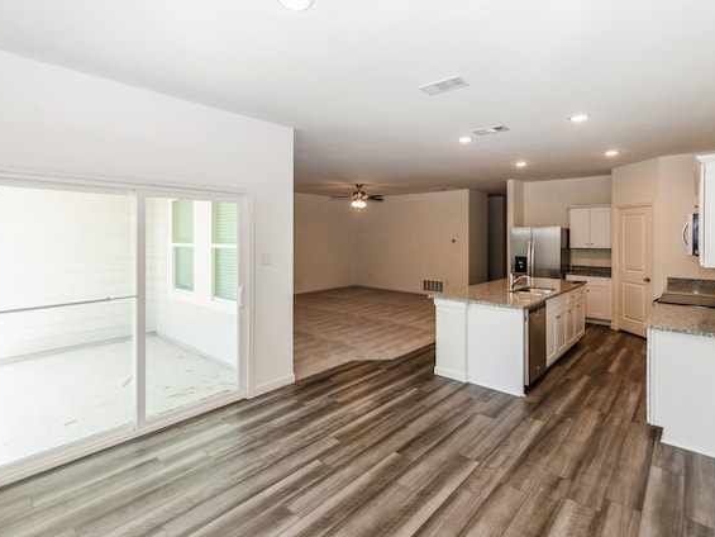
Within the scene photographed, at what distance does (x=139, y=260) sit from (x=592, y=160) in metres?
5.78

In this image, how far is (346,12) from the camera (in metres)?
1.92

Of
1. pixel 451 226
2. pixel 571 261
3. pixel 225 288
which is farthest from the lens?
pixel 451 226

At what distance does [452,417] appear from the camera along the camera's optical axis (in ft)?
10.9

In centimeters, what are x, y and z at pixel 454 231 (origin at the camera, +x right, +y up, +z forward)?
(238, 91, 948)

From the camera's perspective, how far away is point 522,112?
3446 millimetres

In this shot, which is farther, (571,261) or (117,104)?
(571,261)

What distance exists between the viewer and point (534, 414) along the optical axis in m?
3.35

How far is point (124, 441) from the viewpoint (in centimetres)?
299

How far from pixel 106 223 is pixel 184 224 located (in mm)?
592

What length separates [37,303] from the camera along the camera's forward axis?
8.87 ft

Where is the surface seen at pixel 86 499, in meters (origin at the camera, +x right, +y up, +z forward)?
(-1.59, -1.36, 2.35)

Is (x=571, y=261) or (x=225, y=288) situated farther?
(x=571, y=261)

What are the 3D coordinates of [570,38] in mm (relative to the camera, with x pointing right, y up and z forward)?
(1189, 1282, 2159)

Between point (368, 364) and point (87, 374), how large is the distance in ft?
9.13

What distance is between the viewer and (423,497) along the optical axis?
7.55 feet

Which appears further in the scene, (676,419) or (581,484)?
(676,419)

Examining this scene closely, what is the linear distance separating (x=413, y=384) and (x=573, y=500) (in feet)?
6.41

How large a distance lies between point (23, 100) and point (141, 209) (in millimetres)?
909

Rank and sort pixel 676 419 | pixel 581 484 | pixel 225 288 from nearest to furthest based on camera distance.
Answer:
pixel 581 484
pixel 676 419
pixel 225 288

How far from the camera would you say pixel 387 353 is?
16.8 ft

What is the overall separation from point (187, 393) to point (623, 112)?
459 cm

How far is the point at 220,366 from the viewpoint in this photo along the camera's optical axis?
3794 mm
